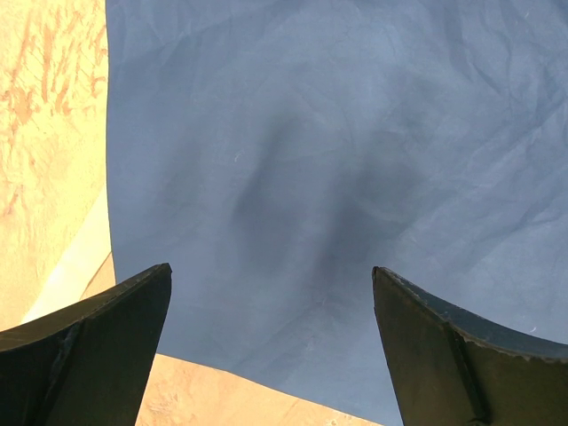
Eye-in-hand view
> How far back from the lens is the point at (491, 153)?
172mm
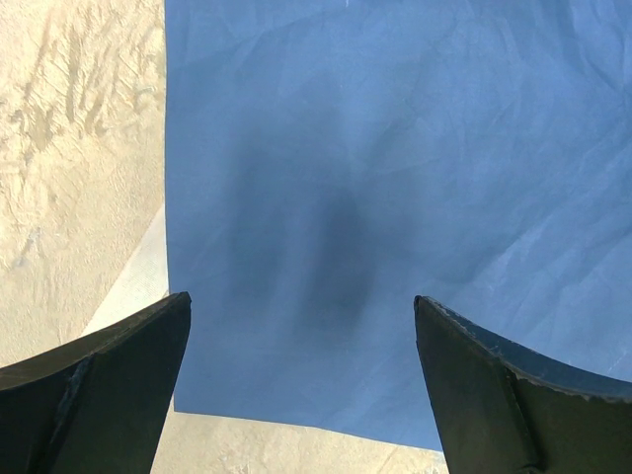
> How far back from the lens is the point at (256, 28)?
172mm
